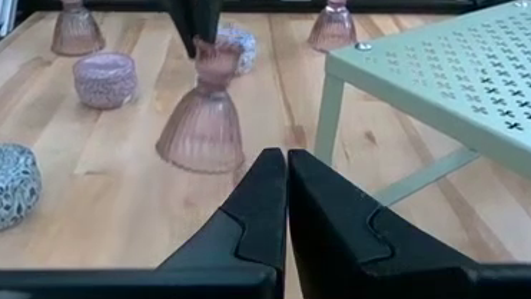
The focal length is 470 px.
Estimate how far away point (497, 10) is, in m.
0.336
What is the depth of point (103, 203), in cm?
34.8
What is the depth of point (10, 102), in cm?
48.4
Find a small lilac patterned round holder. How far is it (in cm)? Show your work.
Pixel: (103, 70)
Endpoints: (74, 84), (134, 78)
Size in the image = √((134 − 74)² + (84 − 78)²) = 60 px
Actual size ≈ 5.8 cm
Depth = focal length × actual size ÷ size in the image = 470 × 5.8 ÷ 60 = 45.4 cm
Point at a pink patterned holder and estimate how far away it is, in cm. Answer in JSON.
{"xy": [199, 145], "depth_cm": 39.9}
